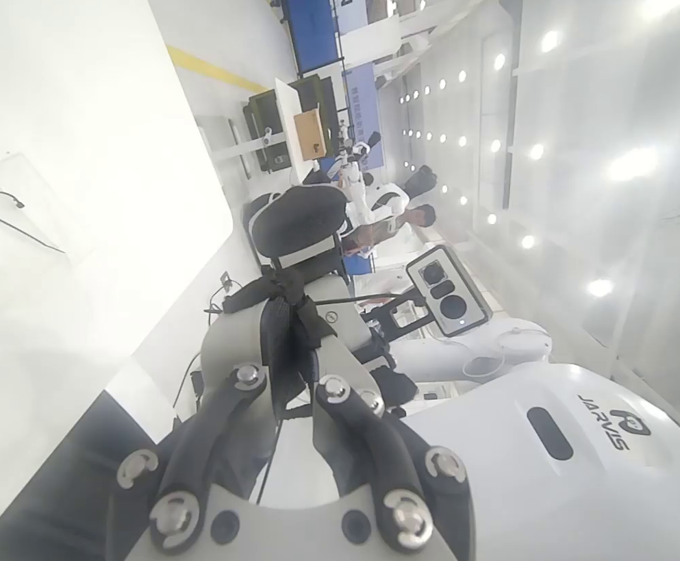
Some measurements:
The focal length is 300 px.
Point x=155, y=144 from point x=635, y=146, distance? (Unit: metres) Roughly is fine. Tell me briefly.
5.0 meters or so.
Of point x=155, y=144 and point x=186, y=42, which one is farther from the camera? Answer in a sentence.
Point x=186, y=42 lies farther out.
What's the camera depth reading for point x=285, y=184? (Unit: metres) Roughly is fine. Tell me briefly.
Estimated at 3.9 meters.
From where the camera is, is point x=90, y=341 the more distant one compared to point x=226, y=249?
No
